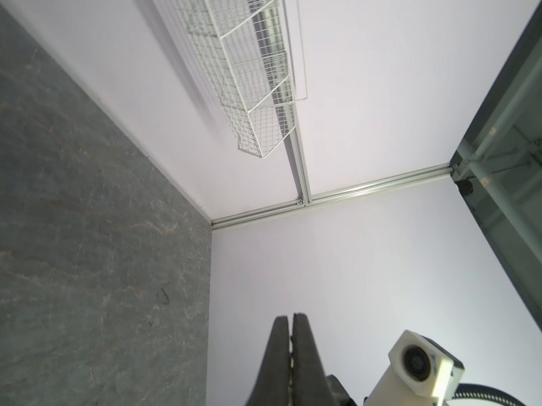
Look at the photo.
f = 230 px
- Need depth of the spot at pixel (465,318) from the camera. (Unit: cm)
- Around 62.3 cm.
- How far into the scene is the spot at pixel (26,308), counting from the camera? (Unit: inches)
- Around 12.1 in.
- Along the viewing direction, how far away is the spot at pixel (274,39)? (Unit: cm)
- Around 42.7 cm.
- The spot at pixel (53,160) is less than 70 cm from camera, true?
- Yes.
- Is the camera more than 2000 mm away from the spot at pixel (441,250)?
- No.
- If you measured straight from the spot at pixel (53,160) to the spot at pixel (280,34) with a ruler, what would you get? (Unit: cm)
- Around 42.4 cm.
